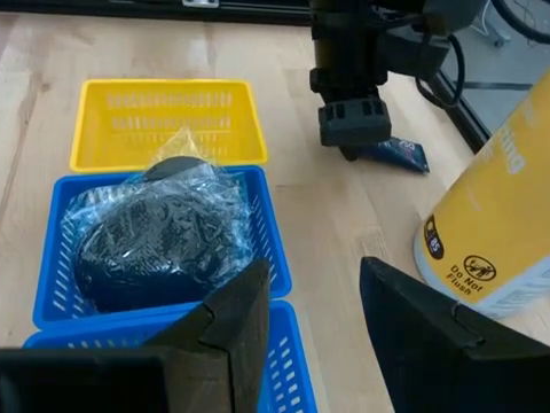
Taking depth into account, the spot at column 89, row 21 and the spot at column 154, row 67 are 5.1 in apart.
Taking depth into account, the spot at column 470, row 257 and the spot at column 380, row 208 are 4.4 in apart.
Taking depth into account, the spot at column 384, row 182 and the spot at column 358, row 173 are 1.2 in apart.
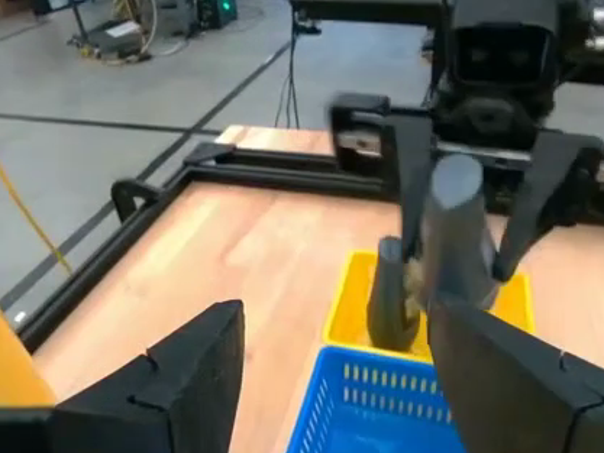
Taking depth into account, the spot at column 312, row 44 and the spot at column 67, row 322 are 150.5 in apart.
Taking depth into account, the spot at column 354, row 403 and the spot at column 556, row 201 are 8.5 in apart.
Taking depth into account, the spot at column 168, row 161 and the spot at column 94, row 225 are 23.2 in apart.
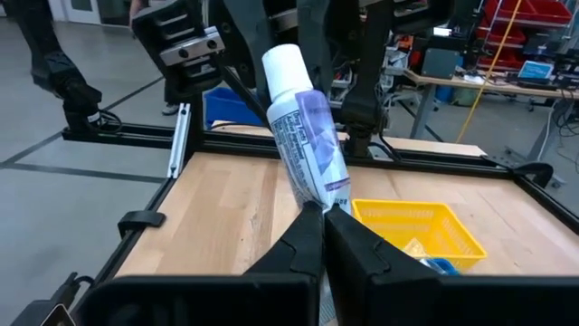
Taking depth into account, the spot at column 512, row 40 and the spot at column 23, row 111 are 248.1 in apart.
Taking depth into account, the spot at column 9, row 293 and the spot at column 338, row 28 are 66.0 in apart.
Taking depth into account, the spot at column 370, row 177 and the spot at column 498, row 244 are 9.6 in apart.
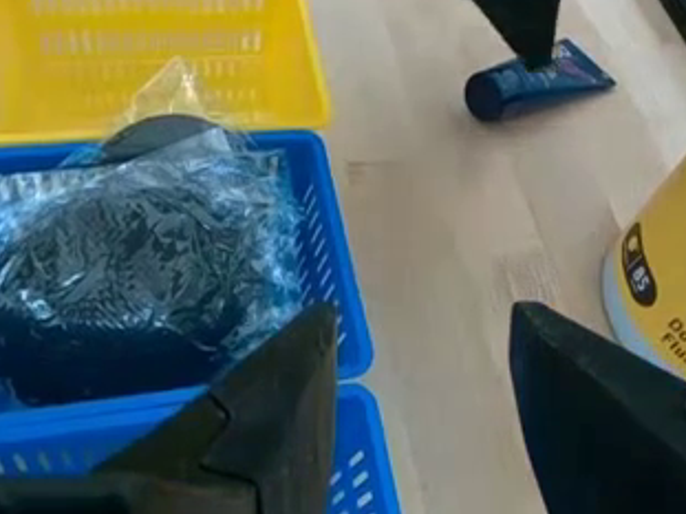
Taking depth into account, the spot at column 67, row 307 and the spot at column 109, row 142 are 2.6 in apart.
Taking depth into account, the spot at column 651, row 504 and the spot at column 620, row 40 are 18.2 in apart.
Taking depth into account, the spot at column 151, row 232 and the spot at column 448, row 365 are 5.8 in apart.
